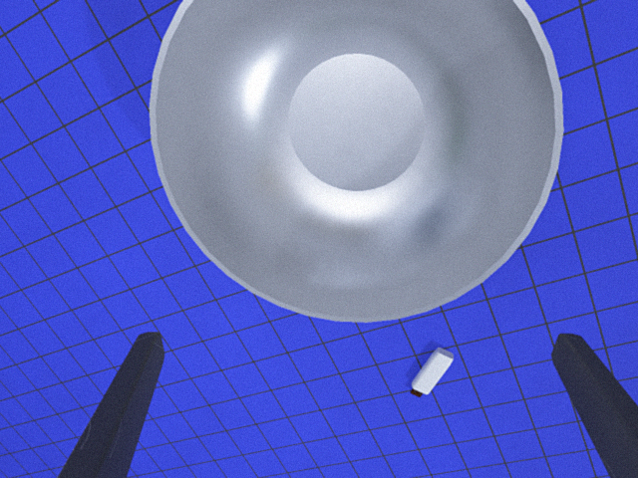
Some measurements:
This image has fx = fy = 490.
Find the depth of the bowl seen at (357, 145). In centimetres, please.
26.5
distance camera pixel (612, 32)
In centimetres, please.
22.5
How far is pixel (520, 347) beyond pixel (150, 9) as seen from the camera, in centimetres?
5.3
